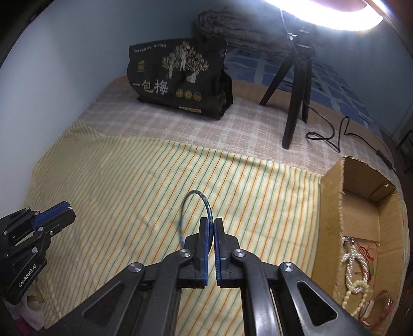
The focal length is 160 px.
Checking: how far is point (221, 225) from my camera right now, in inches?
I'd estimate 4.4 in.
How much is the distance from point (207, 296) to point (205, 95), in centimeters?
Straight line: 28.2 cm.
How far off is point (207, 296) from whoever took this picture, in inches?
I'd estimate 5.4 in.
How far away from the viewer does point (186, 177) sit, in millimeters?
Estimated at 213 mm.
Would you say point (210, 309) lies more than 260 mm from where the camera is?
no
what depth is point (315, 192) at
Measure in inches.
7.6 in from the camera.
